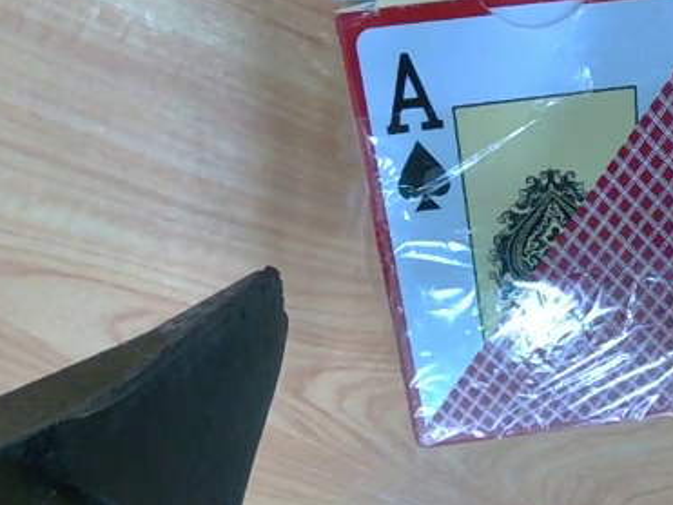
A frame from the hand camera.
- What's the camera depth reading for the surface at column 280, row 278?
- 16.1 cm, roughly.
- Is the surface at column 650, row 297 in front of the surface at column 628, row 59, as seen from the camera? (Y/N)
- N.
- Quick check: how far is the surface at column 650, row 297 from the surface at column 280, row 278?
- 7.2 cm
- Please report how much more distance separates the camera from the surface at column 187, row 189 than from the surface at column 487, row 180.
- By about 3.5 cm.
